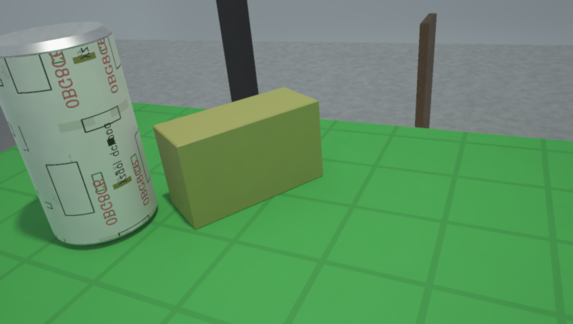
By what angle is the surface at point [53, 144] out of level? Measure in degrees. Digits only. 90
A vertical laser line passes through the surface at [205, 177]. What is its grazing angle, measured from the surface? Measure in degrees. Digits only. 0
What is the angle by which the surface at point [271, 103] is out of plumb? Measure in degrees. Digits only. 90
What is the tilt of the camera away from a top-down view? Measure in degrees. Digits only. 62
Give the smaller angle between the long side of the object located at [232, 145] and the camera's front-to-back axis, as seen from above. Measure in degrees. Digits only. 59
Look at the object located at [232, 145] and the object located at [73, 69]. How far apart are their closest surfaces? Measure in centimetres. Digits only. 0.9
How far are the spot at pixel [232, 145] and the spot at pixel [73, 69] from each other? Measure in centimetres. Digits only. 9.4
